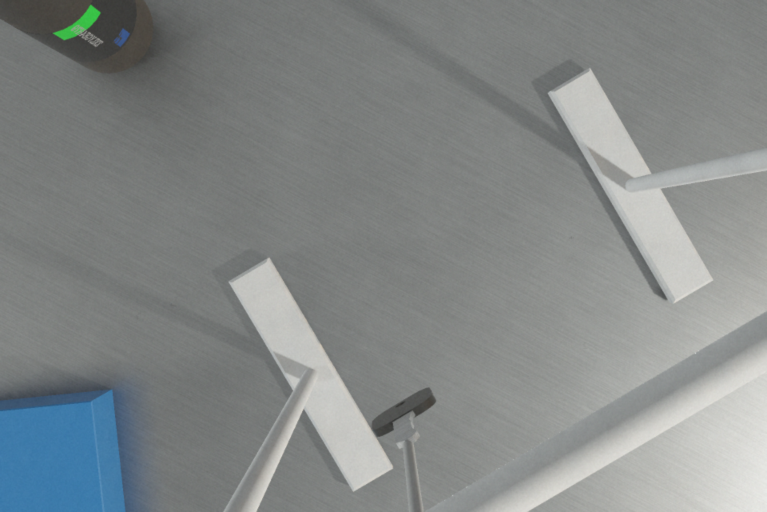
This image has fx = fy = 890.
estimated depth of the key at pixel (403, 417) - 28 centimetres
the point at (484, 498) depth - 17 centimetres
measured depth of the point at (149, 17) - 58 centimetres
measured depth of the point at (662, 28) - 59 centimetres
3D dist the point at (272, 321) to the key at pixel (403, 417) - 31 centimetres
